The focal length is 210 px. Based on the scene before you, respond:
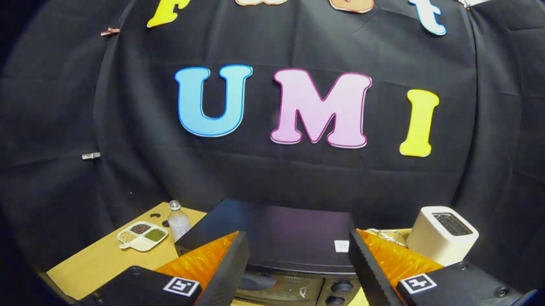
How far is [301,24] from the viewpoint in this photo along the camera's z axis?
2.193 ft

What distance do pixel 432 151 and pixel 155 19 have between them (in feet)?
4.747

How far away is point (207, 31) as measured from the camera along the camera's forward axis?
70.2 centimetres

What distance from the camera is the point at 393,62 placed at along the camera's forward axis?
0.661m

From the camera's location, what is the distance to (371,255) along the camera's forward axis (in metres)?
0.099

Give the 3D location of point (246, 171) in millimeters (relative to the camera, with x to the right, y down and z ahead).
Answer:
(-99, 79, 799)

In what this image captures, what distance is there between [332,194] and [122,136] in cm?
95.3

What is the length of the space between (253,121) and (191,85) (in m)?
0.306

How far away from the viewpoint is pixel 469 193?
668 mm

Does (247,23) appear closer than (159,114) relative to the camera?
Yes

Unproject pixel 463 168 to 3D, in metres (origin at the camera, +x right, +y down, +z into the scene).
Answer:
(0.893, 0.094, 0.701)

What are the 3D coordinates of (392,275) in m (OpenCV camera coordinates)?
(0.056, 0.070, 0.074)

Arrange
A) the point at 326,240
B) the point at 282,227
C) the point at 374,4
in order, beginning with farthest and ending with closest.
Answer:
1. the point at 374,4
2. the point at 282,227
3. the point at 326,240

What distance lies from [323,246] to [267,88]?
61.7 centimetres

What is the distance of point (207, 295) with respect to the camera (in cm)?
6.9

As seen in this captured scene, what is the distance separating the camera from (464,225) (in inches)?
13.82

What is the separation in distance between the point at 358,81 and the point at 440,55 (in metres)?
0.472

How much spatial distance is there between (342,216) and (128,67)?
107.6cm

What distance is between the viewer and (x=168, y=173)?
0.815 metres

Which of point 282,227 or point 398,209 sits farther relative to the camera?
point 398,209

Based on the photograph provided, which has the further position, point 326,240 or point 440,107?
point 440,107

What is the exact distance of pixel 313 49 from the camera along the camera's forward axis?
686 millimetres

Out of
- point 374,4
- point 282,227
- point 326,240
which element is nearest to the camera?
point 326,240
